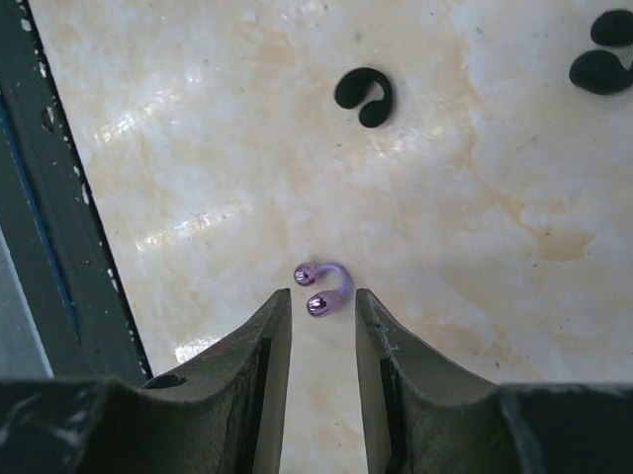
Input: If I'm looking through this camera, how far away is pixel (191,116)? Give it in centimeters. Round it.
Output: Somewhere near 25 centimeters.
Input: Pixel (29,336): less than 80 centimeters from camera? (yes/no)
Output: Yes
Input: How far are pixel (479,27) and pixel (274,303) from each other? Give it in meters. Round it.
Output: Approximately 0.14 meters.
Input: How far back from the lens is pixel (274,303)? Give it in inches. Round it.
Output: The depth is 5 inches.
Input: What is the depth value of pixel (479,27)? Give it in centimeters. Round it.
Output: Depth: 17 centimeters.
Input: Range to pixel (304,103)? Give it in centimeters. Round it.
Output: Estimated at 21 centimeters.
